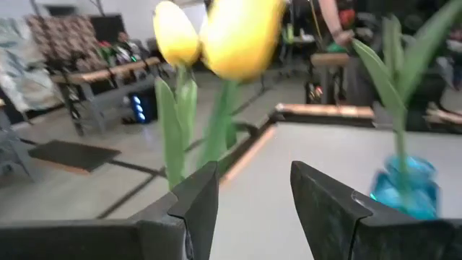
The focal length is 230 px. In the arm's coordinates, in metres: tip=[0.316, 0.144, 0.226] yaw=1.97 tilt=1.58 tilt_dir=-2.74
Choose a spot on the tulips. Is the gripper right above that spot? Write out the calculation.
Tulips: pixel (238, 32)
Spot straight below the gripper: below the picture
Offset right in the picture ≈ -0.002 m
Offset up in the picture ≈ 0.019 m
Picture right, in the arm's axes = (cos(yaw), sin(yaw)) = (cos(1.97), sin(1.97)) = (-0.389, 0.921)
Picture up, in the arm's axes = (-sin(yaw), cos(yaw)) = (-0.921, -0.389)
Move = offset right × picture right + offset up × picture up = -0.002 × (-0.389, 0.921) + 0.019 × (-0.921, -0.389) = (-0.017, -0.009) m
Target = tip + move = (0.316, 0.144) + (-0.017, -0.009) = (0.299, 0.135) m
Length of the move = √((-0.017)² + (-0.009)²) = 0.019 m
Lined up (within 0.02 m)? 0.019 < 0.02, so yes
